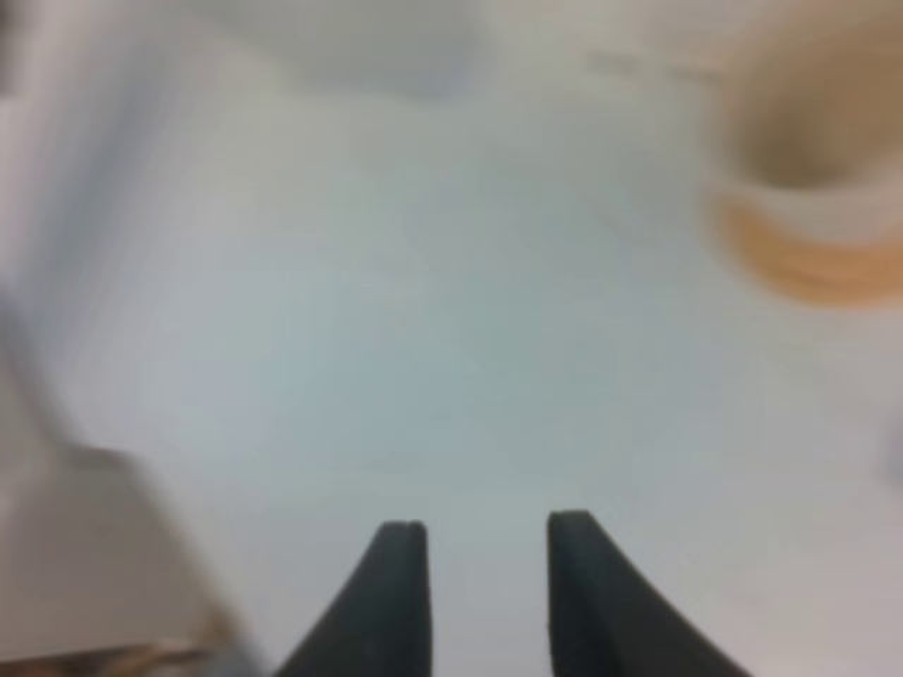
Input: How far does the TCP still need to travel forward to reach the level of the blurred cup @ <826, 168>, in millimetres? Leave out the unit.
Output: 141
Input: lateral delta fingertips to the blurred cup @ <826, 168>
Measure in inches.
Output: right: 4.0
